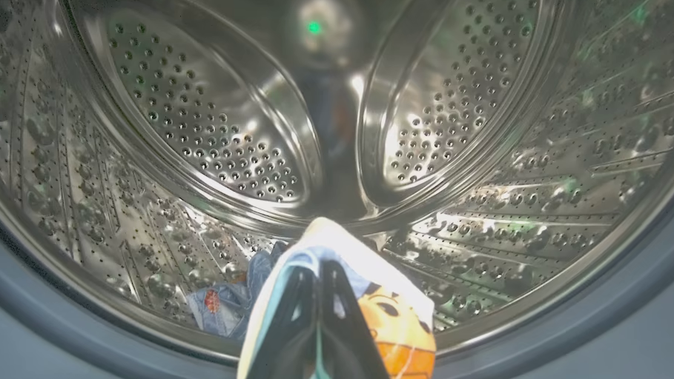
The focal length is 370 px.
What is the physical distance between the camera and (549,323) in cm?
20.0

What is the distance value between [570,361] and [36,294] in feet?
0.879

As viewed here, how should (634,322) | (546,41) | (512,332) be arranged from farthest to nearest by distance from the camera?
1. (546,41)
2. (512,332)
3. (634,322)

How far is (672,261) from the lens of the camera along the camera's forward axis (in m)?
0.159

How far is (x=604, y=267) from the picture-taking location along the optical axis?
0.628 feet

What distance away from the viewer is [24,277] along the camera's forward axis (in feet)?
0.555

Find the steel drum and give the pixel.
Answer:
(210, 119)

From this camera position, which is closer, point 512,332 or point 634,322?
point 634,322

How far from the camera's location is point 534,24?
0.344m

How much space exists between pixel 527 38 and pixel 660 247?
0.821 ft

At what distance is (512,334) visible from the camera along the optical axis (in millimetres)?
213

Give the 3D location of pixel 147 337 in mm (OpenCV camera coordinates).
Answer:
(-114, 89, 209)

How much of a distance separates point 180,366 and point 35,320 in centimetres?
8.1

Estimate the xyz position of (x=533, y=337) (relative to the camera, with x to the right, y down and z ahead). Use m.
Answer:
(0.110, 0.083, 0.202)

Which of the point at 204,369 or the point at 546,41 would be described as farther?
the point at 546,41

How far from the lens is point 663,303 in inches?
6.11

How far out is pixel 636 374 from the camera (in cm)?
15.1

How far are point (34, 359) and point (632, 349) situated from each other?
26.1 centimetres
